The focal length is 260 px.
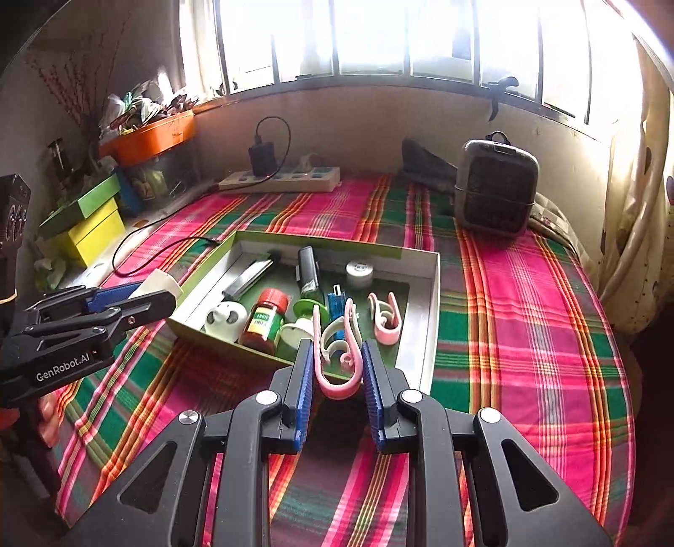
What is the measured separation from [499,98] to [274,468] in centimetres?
61.8

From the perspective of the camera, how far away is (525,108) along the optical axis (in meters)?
0.309

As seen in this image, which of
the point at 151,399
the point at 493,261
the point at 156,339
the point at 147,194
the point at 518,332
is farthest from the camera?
the point at 147,194

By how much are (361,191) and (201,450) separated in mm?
453

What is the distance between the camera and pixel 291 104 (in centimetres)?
45.4

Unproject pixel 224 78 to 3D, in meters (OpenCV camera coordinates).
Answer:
(-0.269, -0.497, 0.439)

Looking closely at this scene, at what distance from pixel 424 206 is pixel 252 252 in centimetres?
27.6

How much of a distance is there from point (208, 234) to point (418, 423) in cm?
40.4

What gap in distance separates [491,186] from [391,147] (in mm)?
254

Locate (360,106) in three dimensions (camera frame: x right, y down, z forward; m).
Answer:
(0.050, -0.349, 0.426)

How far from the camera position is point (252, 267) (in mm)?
284

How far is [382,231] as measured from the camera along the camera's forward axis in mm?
336

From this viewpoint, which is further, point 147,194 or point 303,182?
point 147,194

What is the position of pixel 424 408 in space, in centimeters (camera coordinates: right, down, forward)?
(2.8, 3.9, 7.1)

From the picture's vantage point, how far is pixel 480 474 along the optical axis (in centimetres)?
4.9

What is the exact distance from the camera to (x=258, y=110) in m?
0.476

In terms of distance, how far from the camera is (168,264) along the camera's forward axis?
0.329 meters

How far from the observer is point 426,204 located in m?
0.402

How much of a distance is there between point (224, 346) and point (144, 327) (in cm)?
14.7

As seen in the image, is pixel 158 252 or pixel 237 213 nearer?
pixel 158 252

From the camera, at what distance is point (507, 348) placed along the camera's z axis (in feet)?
0.637

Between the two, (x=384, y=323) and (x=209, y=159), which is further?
(x=209, y=159)

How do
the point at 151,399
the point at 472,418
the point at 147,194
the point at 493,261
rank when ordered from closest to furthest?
the point at 472,418 → the point at 151,399 → the point at 493,261 → the point at 147,194
